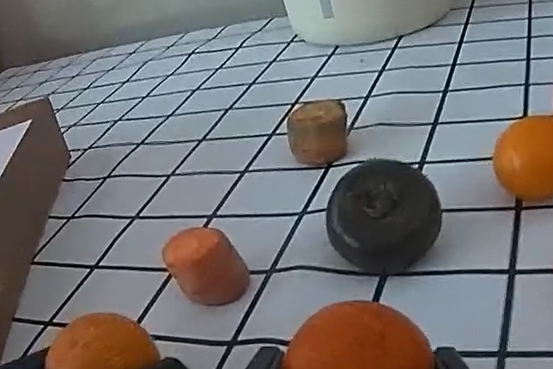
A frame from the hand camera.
Across, is the brownish carrot chunk at x=319, y=125 bigger than 0.58in? Yes or no? Answer: yes
Identify the one closer to the camera: the brownish carrot chunk at x=319, y=125 or the dark round fruit. Answer: It's the dark round fruit.
In the actual world, the brownish carrot chunk at x=319, y=125 is how far from the dark round fruit at x=385, y=206? Answer: ~3.6in
How wide is the dark round fruit, so I know how far to open the claw? Answer: It's about 1.6in across.
